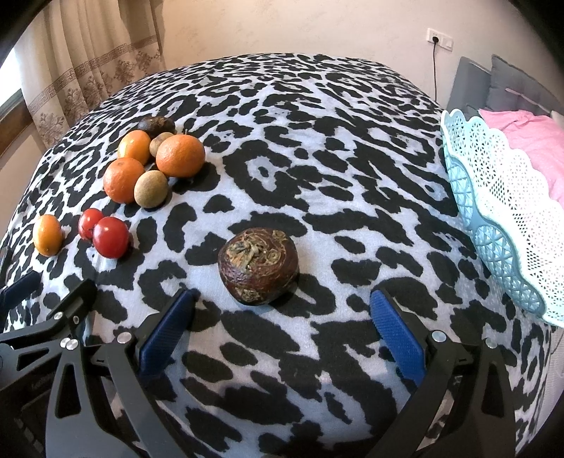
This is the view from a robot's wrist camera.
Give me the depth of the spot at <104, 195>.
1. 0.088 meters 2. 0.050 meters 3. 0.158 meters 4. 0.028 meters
3. 0.158 meters
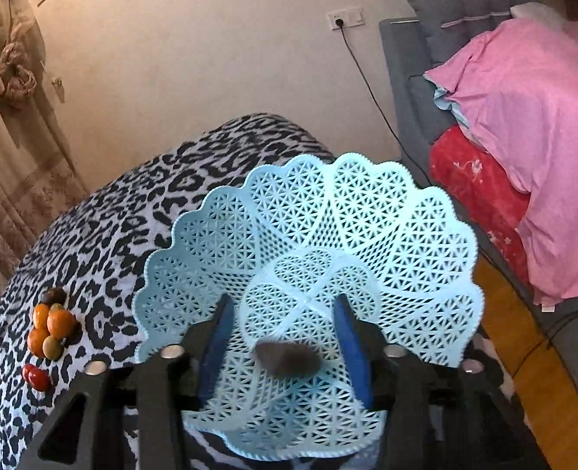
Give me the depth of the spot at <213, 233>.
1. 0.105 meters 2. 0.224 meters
2. 0.224 meters
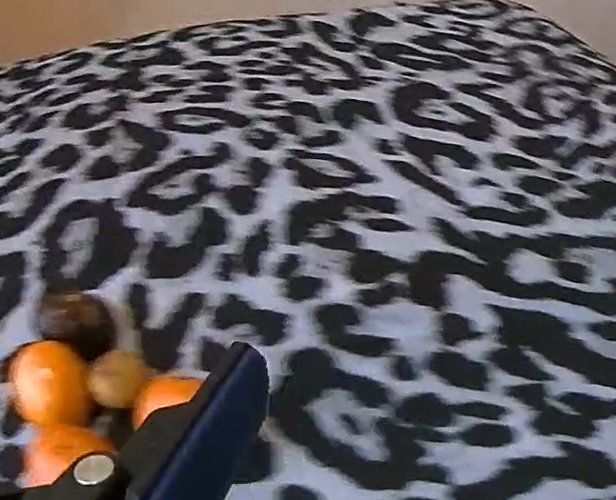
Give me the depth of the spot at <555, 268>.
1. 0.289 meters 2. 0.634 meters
1. 0.289 meters
